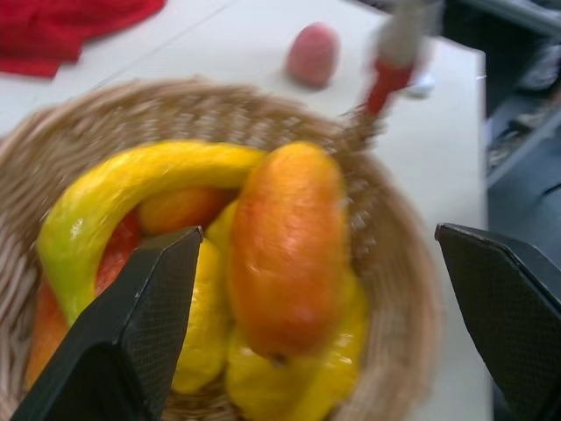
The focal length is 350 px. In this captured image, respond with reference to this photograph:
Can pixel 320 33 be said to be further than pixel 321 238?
Yes

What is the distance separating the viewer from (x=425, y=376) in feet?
0.467

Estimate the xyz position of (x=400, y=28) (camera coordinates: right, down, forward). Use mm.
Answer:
(47, -71, 131)

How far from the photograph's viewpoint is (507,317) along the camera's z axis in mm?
70

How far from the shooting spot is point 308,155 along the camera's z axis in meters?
0.173

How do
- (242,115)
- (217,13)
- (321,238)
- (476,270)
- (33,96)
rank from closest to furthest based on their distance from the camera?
(476,270) → (321,238) → (242,115) → (33,96) → (217,13)

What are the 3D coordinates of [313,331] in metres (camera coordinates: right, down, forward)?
(0.014, 0.047, 0.138)

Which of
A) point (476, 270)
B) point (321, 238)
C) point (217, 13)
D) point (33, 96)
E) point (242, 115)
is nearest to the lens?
point (476, 270)

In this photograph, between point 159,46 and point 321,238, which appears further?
point 159,46

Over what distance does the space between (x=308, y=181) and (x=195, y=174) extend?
6.5cm

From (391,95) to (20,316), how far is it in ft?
0.642

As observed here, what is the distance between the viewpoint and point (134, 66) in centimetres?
37.6

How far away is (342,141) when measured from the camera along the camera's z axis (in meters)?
0.194

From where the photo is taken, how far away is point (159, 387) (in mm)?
67

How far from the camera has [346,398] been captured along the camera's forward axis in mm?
162

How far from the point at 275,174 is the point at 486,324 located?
106mm

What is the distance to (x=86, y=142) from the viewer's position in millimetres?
186

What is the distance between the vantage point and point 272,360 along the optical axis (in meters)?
0.156

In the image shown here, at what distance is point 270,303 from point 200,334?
48mm

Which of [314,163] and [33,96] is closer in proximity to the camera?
[314,163]

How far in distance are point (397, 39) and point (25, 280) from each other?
19.6 centimetres

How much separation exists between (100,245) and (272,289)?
0.283 feet

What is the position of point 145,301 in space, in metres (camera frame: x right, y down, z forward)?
(-0.024, 0.016, 0.063)
